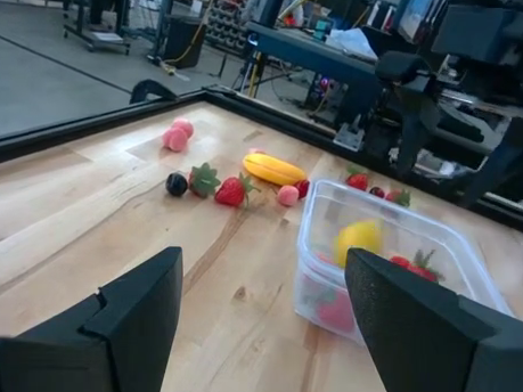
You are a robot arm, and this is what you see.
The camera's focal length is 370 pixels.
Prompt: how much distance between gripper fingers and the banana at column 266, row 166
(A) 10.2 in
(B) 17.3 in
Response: B

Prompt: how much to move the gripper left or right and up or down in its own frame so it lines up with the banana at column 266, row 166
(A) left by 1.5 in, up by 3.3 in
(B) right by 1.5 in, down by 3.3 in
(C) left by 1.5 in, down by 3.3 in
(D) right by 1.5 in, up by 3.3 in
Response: B

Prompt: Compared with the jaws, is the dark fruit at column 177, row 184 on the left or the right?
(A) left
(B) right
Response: A

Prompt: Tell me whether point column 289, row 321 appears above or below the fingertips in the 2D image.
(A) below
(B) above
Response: A

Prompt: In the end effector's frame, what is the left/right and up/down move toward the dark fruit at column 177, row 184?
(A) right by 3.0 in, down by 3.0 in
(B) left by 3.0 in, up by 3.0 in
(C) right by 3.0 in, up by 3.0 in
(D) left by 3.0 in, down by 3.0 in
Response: D

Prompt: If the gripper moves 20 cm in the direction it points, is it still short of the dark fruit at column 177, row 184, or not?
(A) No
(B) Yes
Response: B

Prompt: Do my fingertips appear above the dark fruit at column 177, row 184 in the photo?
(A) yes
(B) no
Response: B

